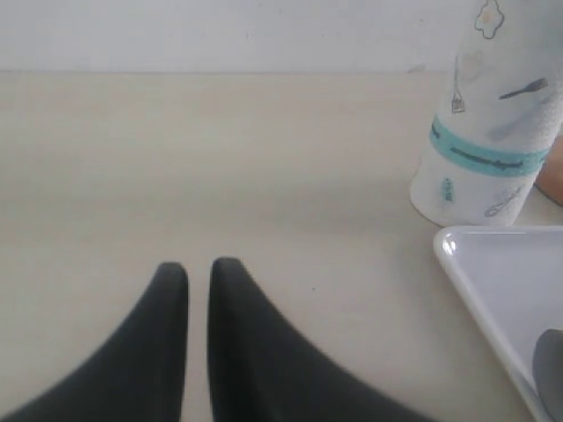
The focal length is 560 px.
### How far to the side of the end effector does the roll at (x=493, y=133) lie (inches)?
right by 7.8

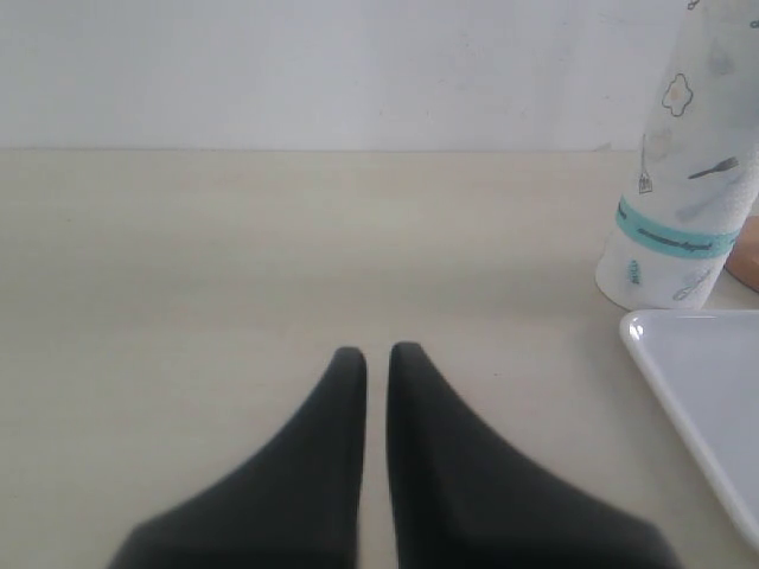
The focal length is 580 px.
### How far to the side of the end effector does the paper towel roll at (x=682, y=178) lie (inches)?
right by 7.6

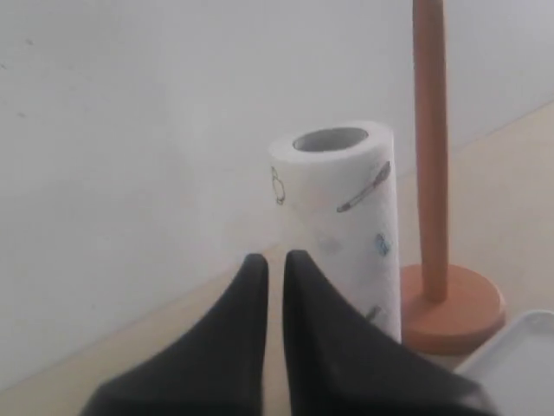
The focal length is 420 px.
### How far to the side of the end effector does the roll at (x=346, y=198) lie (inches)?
right by 1.5

